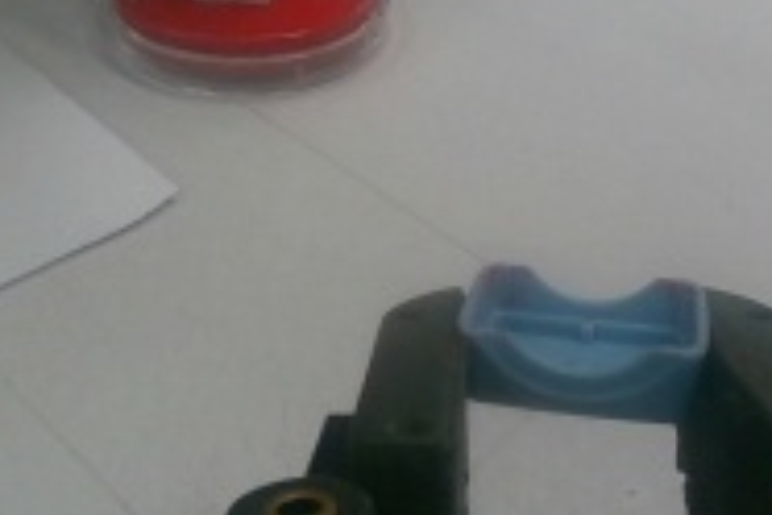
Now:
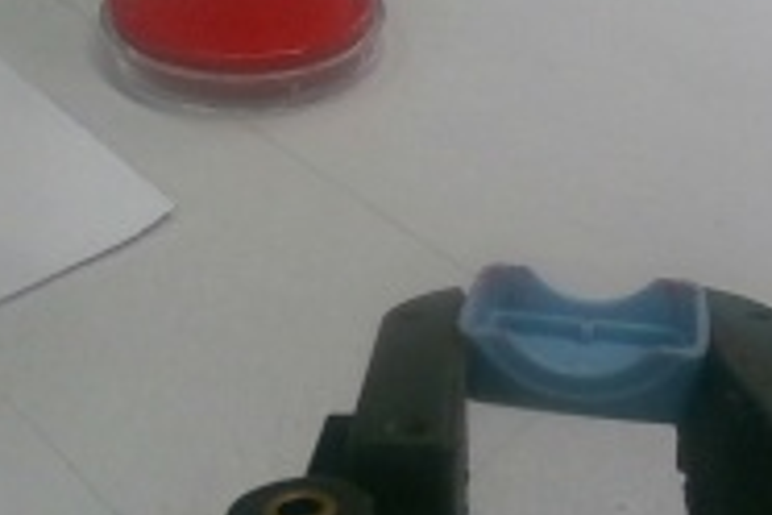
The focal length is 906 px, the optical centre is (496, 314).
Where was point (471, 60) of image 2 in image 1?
[477, 43]
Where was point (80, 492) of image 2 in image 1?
[84, 478]
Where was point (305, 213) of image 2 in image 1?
[310, 198]
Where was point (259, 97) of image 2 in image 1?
[263, 80]
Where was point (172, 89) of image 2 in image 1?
[175, 72]
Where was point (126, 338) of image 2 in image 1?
[130, 324]
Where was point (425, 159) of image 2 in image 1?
[431, 143]
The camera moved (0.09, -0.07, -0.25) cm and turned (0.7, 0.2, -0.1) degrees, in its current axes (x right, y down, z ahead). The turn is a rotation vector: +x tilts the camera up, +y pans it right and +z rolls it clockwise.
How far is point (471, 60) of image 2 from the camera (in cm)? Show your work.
In image 1: (477, 43)
Lens distortion: small
With the camera's turn undone = (477, 43) rotated by (-0.7, -0.2, 0.1) degrees = (474, 55)
Parallax in y = 55 - 60 = -5 px, too small to triangulate
Estimated depth: about 27.6 cm
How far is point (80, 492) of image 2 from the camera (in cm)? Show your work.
In image 1: (84, 478)
Lens distortion: small
With the camera's turn undone = (84, 478) rotated by (-0.7, -0.2, 0.1) degrees = (79, 489)
Parallax in y = 489 - 492 = -3 px, too small to triangulate
Estimated depth: about 16.1 cm
